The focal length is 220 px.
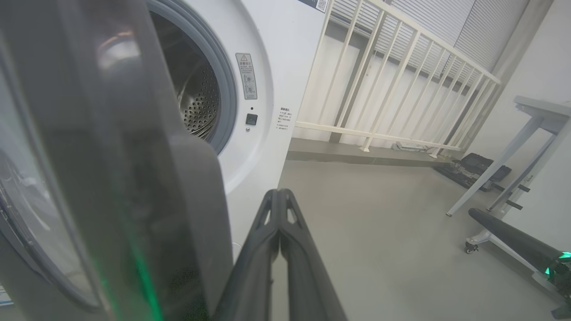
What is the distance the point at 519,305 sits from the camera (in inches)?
29.41

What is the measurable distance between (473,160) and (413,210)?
125.6cm

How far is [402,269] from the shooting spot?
0.793 m

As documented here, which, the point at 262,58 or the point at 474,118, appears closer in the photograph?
the point at 262,58

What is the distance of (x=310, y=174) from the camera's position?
4.318ft

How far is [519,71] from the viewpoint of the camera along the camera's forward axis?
1678 millimetres

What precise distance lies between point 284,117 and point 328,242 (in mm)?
581

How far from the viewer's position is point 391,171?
1.653 meters

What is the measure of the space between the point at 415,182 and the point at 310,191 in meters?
0.909

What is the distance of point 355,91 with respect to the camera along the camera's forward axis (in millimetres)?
1424

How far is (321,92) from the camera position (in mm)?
1450

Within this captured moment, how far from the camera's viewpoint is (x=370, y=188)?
1322 millimetres

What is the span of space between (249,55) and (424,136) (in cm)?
185.7

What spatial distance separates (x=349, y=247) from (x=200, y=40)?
81.9 centimetres

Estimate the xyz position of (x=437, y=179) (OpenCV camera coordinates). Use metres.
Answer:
(1.215, 0.209, 1.745)

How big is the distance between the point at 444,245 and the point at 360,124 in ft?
2.887

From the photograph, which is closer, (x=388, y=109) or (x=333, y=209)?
(x=333, y=209)

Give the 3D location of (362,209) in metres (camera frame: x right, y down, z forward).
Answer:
(0.386, 0.279, 1.095)

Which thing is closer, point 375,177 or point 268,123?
point 268,123

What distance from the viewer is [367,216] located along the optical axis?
41.53 inches

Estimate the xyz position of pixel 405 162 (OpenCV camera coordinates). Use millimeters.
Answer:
(975, 75, 1788)

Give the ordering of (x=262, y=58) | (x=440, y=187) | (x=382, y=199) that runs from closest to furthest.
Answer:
(x=262, y=58) < (x=382, y=199) < (x=440, y=187)

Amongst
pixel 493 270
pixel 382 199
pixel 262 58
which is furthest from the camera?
pixel 382 199
